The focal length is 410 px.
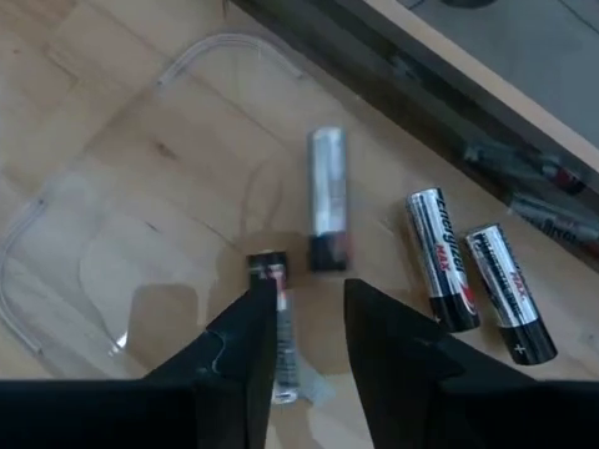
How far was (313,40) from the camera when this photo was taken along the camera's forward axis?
15.9 cm

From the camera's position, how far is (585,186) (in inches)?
5.96

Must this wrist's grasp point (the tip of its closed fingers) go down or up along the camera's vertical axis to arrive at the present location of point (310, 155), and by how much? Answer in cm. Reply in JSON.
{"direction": "up", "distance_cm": 4.6}

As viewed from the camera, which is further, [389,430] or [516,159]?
[516,159]

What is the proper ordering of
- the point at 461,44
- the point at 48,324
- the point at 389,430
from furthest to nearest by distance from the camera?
the point at 461,44 → the point at 48,324 → the point at 389,430

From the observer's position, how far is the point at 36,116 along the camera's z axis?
0.151m

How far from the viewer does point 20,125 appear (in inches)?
5.92

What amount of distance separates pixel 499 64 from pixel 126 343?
0.588ft

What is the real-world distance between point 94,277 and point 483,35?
0.179 metres

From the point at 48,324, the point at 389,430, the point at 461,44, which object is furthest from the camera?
the point at 461,44

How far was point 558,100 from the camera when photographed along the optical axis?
0.166m

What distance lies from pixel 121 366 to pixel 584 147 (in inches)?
7.33

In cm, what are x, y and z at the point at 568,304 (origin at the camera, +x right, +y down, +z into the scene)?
(10.1, 3.0, 16.0)

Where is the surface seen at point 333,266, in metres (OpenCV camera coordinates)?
(0.012, 0.015, 0.147)

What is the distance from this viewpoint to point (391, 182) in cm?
15.9

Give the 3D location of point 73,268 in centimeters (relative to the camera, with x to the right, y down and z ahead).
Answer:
(-8.5, 1.7, 14.6)

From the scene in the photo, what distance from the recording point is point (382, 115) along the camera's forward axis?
16.3 cm

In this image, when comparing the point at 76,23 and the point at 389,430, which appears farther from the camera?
the point at 76,23

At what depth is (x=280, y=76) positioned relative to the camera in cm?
16.1

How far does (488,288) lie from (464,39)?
98mm

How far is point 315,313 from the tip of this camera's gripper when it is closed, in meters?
0.045

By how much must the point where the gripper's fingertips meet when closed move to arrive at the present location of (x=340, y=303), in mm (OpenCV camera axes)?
(13, 10, 44)

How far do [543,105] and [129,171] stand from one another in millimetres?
162

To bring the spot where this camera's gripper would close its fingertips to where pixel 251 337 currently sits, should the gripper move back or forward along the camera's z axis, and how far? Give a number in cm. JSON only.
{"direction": "back", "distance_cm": 3.8}

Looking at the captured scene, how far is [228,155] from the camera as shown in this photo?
0.156m

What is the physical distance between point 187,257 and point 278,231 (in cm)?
3.6
